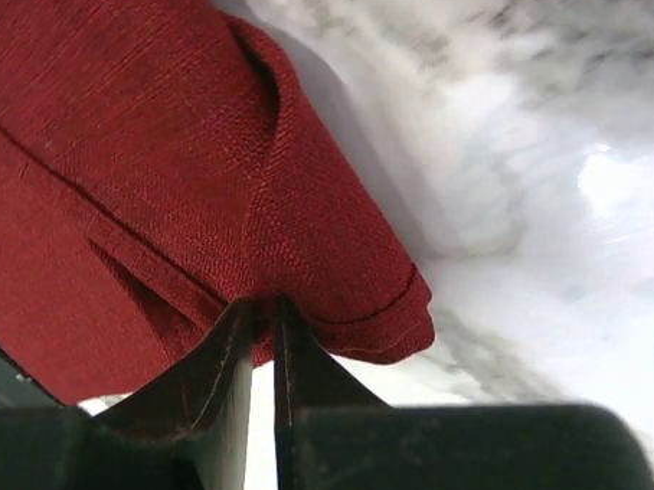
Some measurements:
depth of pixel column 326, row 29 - 104 mm
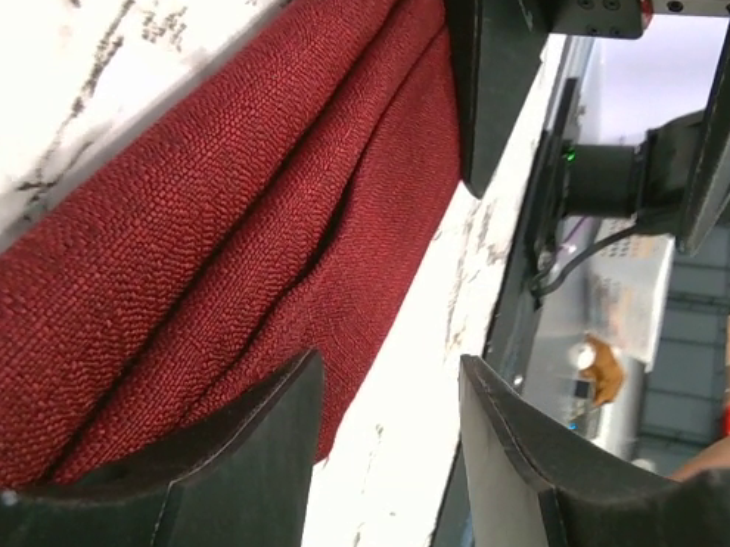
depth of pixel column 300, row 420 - 132 mm
